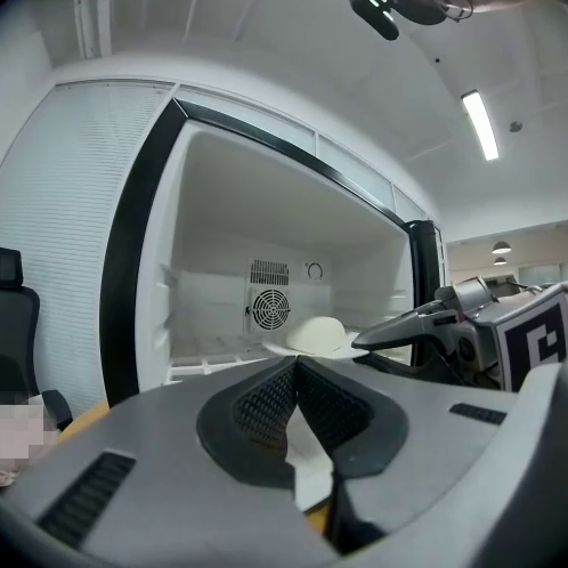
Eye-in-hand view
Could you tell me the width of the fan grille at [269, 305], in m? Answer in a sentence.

The physical width of the fan grille at [269, 305] comes out to 0.074 meters.

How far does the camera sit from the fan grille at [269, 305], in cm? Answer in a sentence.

Along the camera's viewing axis, the fan grille at [269, 305] is 32.3 centimeters out.

